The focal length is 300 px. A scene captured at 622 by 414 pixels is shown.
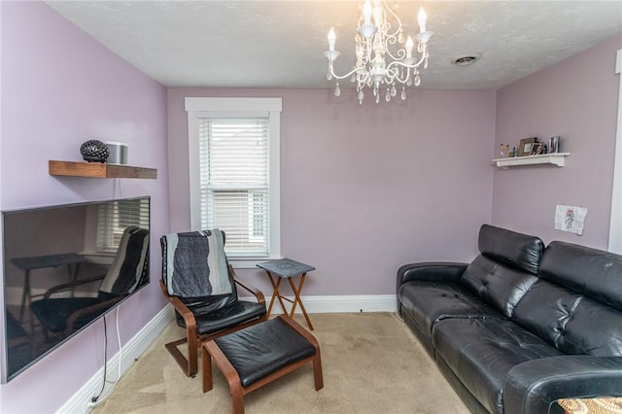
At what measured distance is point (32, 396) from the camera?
156 cm

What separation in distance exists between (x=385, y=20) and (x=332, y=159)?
1.93m

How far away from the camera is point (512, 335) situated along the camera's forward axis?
203 cm

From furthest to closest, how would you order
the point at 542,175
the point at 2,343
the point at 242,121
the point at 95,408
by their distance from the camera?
1. the point at 242,121
2. the point at 542,175
3. the point at 95,408
4. the point at 2,343

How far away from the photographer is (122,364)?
2340 millimetres

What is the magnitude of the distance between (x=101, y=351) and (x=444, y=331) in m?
2.42

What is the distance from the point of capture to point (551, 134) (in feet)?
8.44

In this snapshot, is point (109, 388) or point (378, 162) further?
point (378, 162)

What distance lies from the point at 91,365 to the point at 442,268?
304 centimetres

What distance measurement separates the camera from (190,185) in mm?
3266

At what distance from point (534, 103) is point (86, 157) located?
358 centimetres

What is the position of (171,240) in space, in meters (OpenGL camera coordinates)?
(-1.27, -0.31, -2.75)

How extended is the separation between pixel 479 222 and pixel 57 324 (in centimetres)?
377

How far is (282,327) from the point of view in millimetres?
2299

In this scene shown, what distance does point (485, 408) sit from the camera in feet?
5.57

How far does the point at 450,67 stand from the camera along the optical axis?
2598 mm

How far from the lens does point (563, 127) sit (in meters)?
2.45

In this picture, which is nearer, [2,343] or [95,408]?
[2,343]

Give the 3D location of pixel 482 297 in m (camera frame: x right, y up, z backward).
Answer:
(1.50, -0.80, -2.64)

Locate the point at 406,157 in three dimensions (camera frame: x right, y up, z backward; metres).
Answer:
(1.07, 0.55, -3.36)

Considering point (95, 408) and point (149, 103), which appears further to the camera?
point (149, 103)

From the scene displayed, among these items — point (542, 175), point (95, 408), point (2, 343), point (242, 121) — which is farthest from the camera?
point (242, 121)

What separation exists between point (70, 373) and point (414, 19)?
2992 mm
